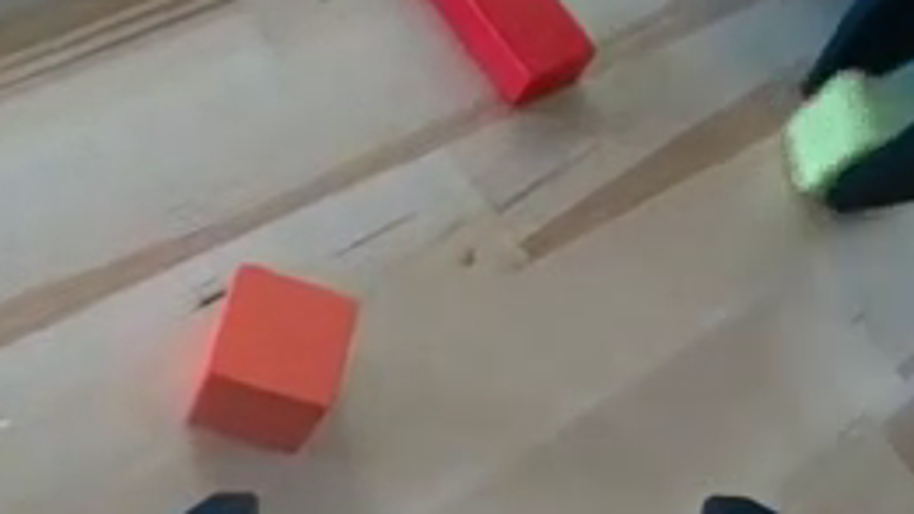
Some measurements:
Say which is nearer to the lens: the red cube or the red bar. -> The red cube.
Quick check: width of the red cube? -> 31 mm.
